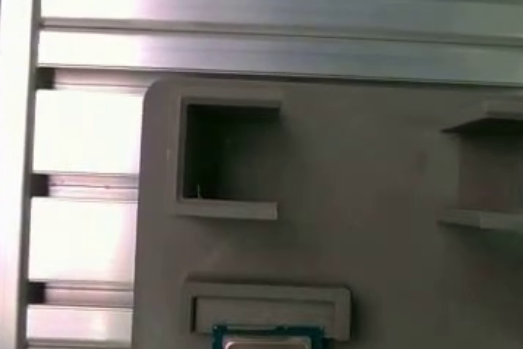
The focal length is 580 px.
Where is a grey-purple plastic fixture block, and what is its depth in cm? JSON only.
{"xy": [520, 167], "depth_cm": 20.1}
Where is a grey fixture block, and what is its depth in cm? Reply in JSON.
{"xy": [211, 301], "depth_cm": 19.8}
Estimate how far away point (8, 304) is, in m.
0.214
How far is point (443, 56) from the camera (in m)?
0.218
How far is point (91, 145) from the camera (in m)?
0.216
